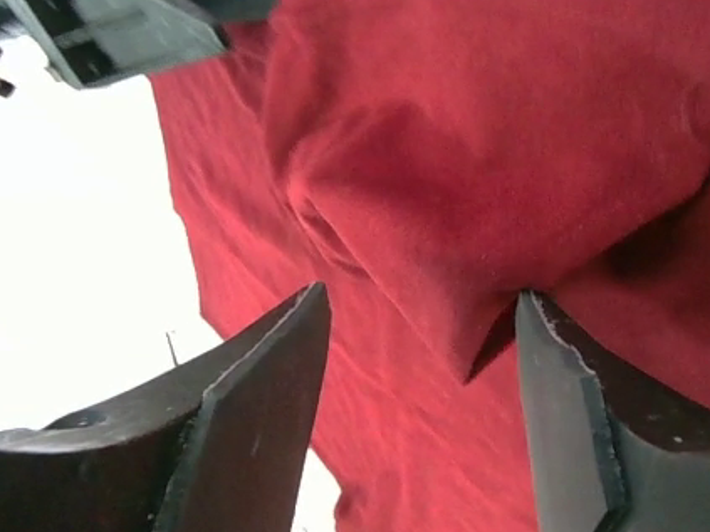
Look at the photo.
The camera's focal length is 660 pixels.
the maroon cloth located at 642,66 offset from gripper (L/R):
right 0.05m
TCP approach distance the maroon cloth located at 642,66:
0.03m
